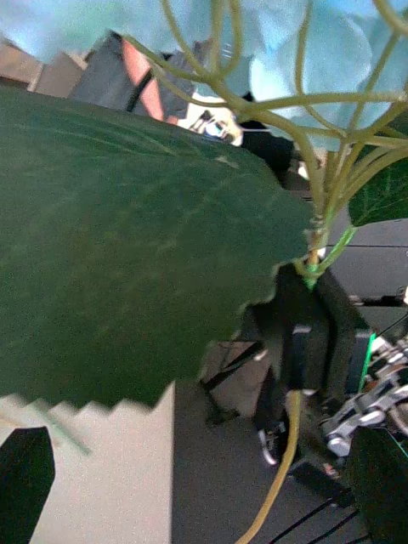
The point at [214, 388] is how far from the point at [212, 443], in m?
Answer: 0.462 m
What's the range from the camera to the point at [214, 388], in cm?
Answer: 231.6 cm
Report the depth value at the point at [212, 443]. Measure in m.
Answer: 1.886 m
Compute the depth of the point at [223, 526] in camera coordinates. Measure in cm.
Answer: 152.9 cm
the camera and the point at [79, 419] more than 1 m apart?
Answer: No
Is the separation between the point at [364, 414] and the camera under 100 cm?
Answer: No
